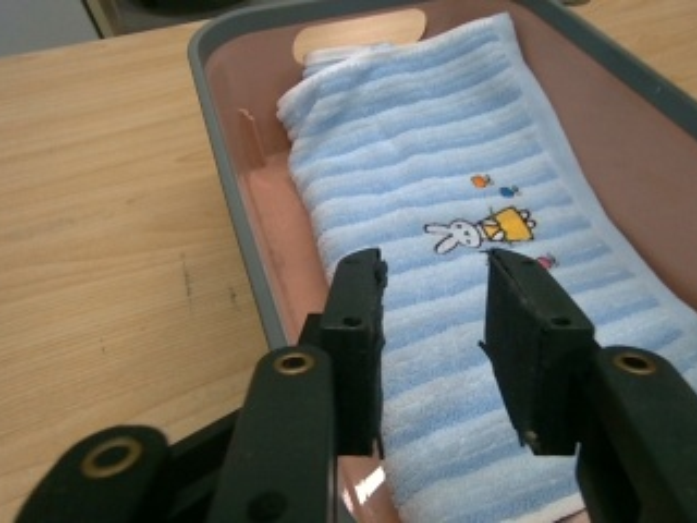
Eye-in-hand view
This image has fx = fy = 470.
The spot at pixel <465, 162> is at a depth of 27 centimeters.
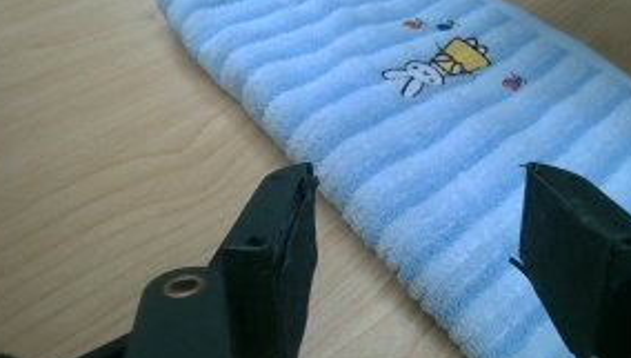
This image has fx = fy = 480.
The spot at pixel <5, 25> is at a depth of 27 centimeters.
